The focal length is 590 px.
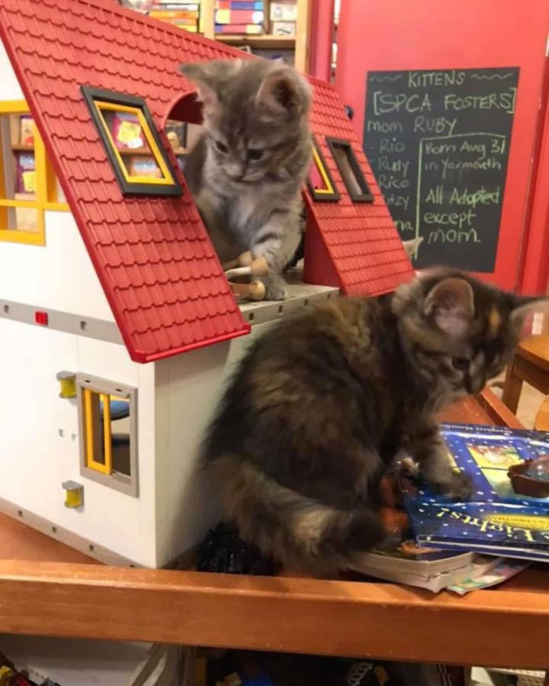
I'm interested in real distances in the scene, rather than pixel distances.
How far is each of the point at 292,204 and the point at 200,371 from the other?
0.35 m

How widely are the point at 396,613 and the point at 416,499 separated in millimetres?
190

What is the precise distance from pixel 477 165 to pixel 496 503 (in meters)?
2.15

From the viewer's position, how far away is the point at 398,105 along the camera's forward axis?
268 cm

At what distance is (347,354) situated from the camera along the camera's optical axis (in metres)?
0.84

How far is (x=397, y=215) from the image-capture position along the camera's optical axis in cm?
279

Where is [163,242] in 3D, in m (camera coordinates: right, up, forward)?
(-0.14, 0.13, 0.73)

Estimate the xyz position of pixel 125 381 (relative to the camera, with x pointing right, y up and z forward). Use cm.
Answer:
(-18, -5, 72)

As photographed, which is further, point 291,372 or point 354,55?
point 354,55

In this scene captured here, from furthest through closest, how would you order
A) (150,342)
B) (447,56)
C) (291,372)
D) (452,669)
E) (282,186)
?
(447,56) → (452,669) → (282,186) → (291,372) → (150,342)

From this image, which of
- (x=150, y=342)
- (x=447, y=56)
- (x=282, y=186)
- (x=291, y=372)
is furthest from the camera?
(x=447, y=56)

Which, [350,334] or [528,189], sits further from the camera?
[528,189]

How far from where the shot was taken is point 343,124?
4.46 feet

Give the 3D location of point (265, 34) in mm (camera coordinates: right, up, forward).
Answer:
(-42, 1390, 2641)

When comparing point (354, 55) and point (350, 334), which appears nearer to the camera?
point (350, 334)

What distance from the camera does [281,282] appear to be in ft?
3.07

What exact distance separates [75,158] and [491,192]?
2342 mm

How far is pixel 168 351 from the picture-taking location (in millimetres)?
673

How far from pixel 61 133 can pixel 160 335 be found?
0.85 ft

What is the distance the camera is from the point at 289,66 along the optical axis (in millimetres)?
928

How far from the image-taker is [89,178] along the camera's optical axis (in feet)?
2.24

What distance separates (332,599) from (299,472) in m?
0.15

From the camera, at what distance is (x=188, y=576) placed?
73 centimetres
